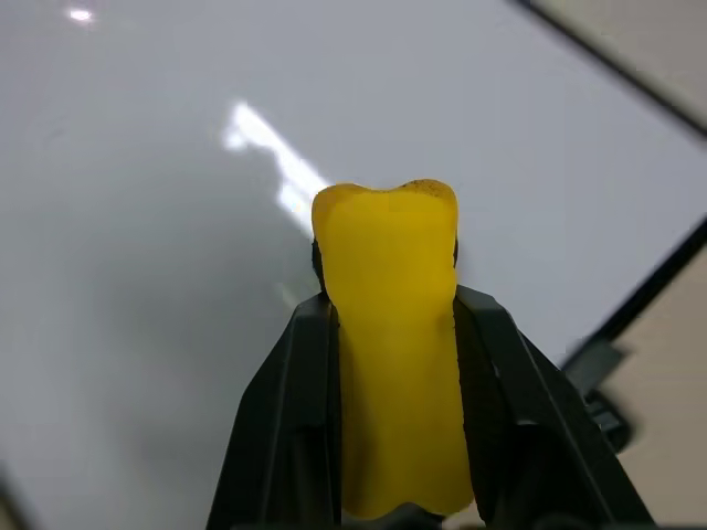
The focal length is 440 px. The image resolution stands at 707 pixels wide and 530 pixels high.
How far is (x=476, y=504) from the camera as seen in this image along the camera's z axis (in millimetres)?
79

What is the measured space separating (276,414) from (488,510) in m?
0.039

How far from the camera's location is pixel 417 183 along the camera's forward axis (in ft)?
0.335

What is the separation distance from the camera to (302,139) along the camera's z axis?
0.428 ft

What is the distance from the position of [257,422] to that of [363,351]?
3.1 centimetres

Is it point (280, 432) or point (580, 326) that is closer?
point (280, 432)

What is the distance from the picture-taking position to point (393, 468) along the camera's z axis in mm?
83

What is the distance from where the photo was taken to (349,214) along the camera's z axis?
92 mm

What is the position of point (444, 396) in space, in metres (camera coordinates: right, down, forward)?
(0.020, 0.027, 0.088)

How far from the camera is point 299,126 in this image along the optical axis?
13.2 centimetres

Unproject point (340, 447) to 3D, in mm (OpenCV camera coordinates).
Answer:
(-1, 33, 78)

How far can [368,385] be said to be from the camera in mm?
88

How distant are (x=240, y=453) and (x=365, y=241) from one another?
1.87 inches

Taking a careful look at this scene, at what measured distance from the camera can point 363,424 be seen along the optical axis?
0.086 m

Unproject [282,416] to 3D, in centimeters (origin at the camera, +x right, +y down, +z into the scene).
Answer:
(-1.0, 2.3, 6.5)

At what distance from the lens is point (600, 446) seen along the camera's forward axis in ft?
0.197

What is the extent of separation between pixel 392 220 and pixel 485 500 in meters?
0.054

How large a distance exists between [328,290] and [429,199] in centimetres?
3.0

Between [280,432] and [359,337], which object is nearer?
[280,432]

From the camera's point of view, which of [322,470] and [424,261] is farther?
[424,261]
